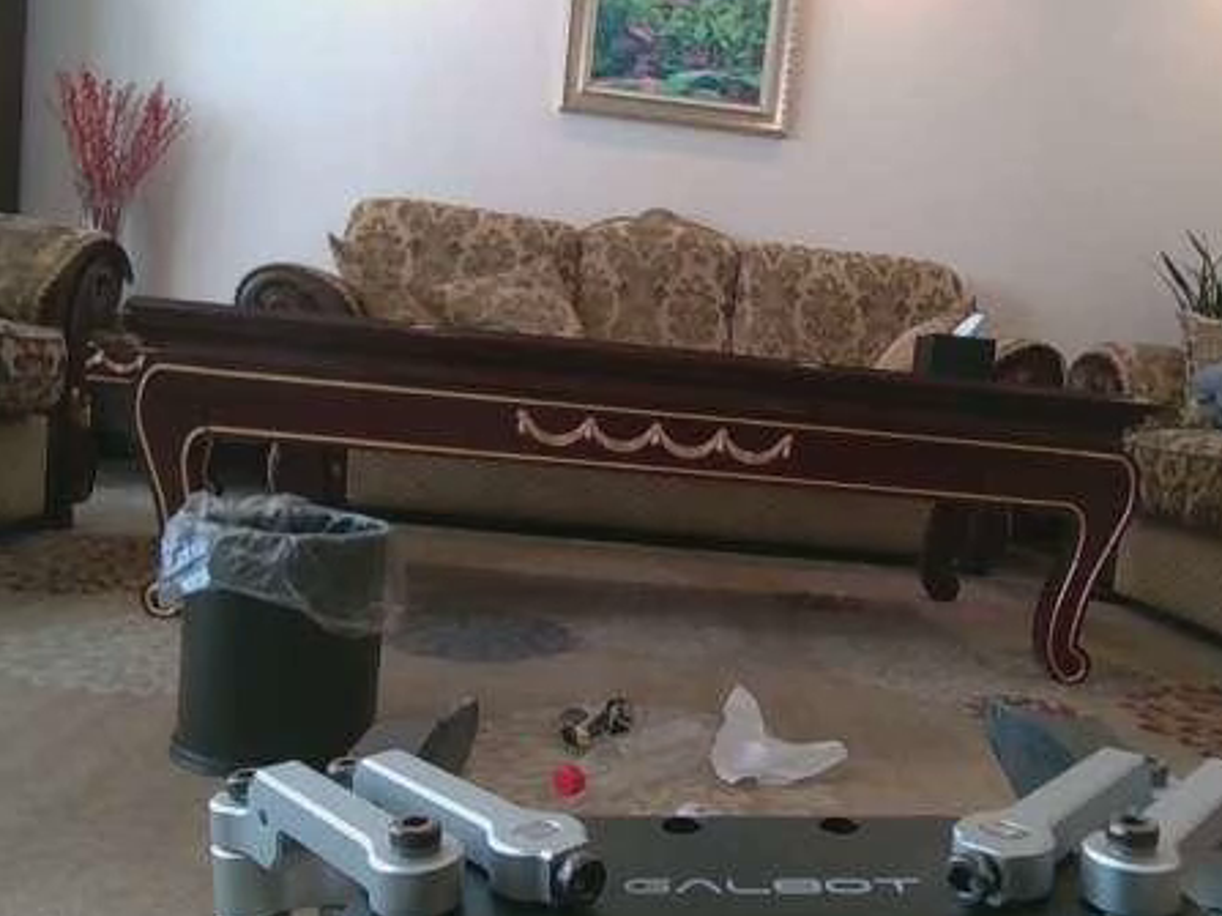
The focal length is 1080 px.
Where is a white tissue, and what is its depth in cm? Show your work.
Location: (744, 756)
Edge pixels: (721, 727), (811, 778)
Apparent span = sqrt((811 - 721)^2 + (778 - 727)^2) = 103 px
Physical span: about 12.4 cm
Distance = focal length * physical span / apparent span = 1080 * 12.4 / 103 = 130.0 cm
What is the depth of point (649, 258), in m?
3.472
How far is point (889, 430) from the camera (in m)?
1.782
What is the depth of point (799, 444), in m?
1.774
